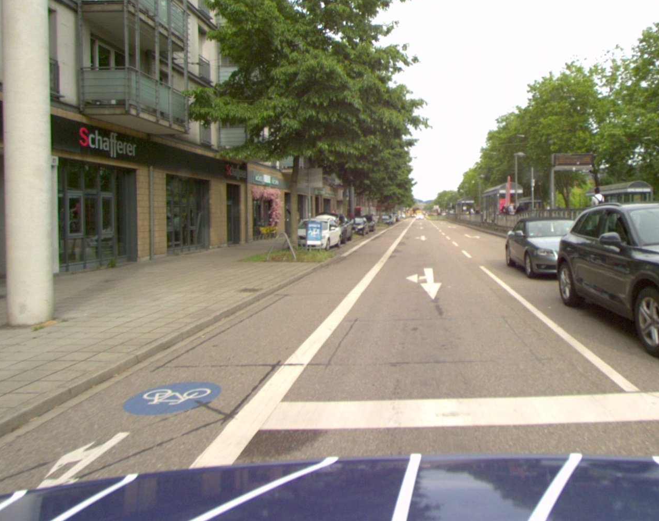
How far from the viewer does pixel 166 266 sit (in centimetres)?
1610

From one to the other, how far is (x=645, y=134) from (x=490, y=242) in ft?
68.9

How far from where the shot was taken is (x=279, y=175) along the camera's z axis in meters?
30.6

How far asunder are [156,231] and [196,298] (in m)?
8.04

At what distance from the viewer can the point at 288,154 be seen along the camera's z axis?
16169 mm

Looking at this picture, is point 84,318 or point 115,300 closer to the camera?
point 84,318

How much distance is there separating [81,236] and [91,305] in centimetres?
556

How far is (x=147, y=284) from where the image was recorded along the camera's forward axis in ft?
41.1

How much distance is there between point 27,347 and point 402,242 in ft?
72.1

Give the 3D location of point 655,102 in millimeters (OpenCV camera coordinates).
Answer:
(28620, -13721, 35983)

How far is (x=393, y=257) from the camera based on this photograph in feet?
60.5

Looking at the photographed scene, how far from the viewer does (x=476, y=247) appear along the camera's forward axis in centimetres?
2300

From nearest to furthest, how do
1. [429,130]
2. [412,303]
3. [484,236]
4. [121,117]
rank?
[412,303]
[121,117]
[429,130]
[484,236]

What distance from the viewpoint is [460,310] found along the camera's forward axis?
8649mm

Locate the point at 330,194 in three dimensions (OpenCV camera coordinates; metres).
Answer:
(0.49, -6.51, 47.00)

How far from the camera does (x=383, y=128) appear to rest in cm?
1608

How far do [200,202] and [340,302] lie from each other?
13630 mm

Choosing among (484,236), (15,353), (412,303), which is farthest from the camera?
(484,236)

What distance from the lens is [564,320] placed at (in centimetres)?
706

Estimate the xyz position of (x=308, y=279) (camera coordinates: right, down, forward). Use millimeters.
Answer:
(-435, 488, 13404)

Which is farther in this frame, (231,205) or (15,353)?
(231,205)

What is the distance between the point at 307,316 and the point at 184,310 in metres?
2.16

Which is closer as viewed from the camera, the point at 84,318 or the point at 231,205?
the point at 84,318
